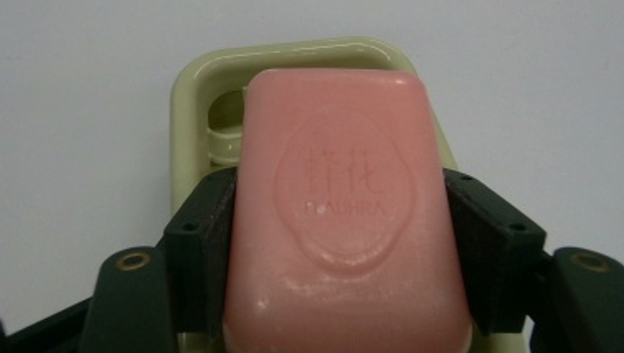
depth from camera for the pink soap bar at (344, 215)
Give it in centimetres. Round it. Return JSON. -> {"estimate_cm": 7}
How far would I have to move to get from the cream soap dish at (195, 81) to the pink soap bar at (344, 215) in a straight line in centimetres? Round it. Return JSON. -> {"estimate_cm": 8}
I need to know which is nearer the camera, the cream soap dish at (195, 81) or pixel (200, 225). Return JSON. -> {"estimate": "pixel (200, 225)"}
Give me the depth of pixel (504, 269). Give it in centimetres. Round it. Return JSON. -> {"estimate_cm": 7}
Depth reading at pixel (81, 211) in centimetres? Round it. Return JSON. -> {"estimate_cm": 13}
